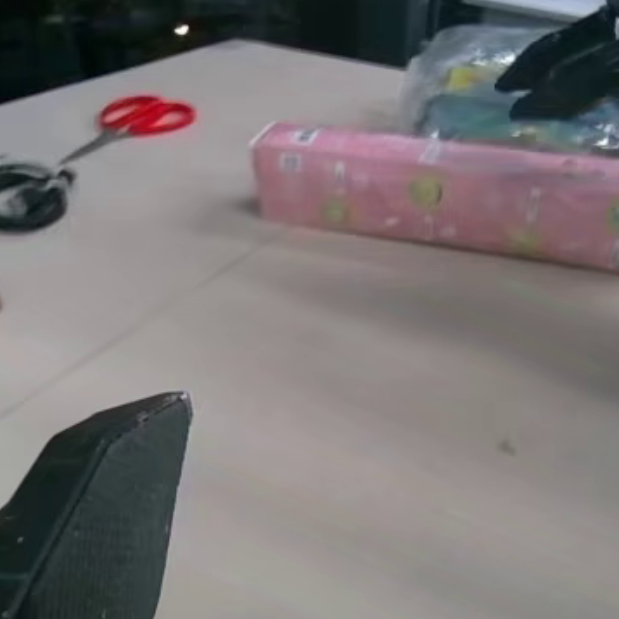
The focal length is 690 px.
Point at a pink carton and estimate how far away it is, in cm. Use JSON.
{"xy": [600, 213], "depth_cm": 39.5}
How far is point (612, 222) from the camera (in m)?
0.397
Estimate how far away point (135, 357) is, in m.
0.328
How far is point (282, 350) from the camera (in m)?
0.337
